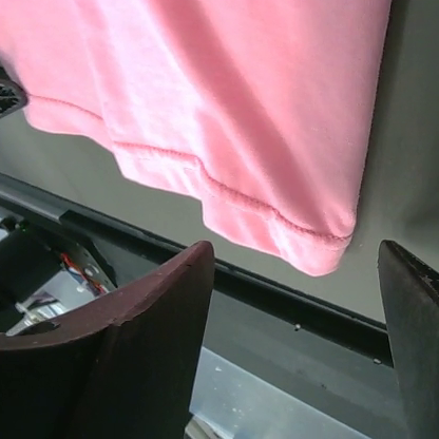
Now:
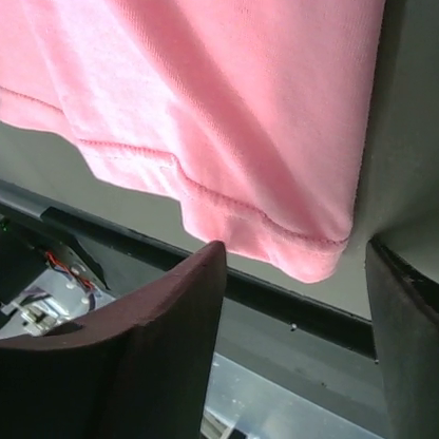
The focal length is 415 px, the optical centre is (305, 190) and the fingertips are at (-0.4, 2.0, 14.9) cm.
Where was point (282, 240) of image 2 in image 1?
[292, 235]
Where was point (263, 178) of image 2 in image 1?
[277, 178]
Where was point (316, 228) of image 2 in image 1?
[323, 224]
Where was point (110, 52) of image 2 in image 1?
[149, 65]
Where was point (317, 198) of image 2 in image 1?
[324, 197]
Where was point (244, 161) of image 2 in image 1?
[261, 162]
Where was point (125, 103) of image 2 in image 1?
[157, 110]
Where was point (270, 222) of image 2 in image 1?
[282, 218]
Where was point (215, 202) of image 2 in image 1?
[234, 199]
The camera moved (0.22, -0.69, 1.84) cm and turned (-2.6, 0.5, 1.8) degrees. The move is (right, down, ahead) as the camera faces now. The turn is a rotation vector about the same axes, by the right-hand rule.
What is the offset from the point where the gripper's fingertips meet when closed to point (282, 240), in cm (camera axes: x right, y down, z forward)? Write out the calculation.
Match in image 1: (292, 235)
Lens distortion: small
Without the rotation = (292, 235) rotated by (2.6, -0.5, -1.8) degrees = (290, 216)
Shift in y = 216 - 240 = -24 px
Pixels from centre = 216 - 190 = 26 px
Depth = (focal length * move down - pixels from centre * move ahead) / shift = (415 * (-0.69) - 26 * 1.84) / (-24) = (-286.35 - 47.84) / (-24) = -334.19 / (-24) = 13.9 cm
Right of the camera = (x - centre x) * depth / focal length = (282 - 305) * 13.9 / 415 = -0.8 cm
Down from the camera = (y - centre y) * depth / focal length = (240 - 190) * 13.9 / 415 = 1.7 cm
Offset = (right, down, depth) - fingertips = (-0.8, 1.7, 13.9) - (-0.4, 2.0, 14.9) = (-0.4, -0.3, -1.0) cm
Between the fingers? yes
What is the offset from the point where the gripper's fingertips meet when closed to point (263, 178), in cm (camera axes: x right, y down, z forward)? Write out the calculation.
Match in image 1: (277, 178)
Lens distortion: small
Without the rotation = (277, 178) rotated by (2.6, -0.5, -1.8) degrees = (273, 160)
Shift in y = 160 - 178 = -18 px
Pixels from centre = 160 - 190 = -30 px
Depth = (focal length * move down - pixels from centre * move ahead) / shift = (415 * (-0.69) - (-30) * 1.84) / (-18) = (-286.35 - (-55.2)) / (-18) = -231.15 / (-18) = 12.8 cm
Right of the camera = (x - centre x) * depth / focal length = (263 - 305) * 12.8 / 415 = -1.3 cm
Down from the camera = (y - centre y) * depth / focal length = (178 - 190) * 12.8 / 415 = -0.4 cm
Offset = (right, down, depth) - fingertips = (-1.3, -0.4, 12.8) - (-0.4, 2.0, 14.9) = (-0.9, -2.4, -2.1) cm
Between the fingers? no
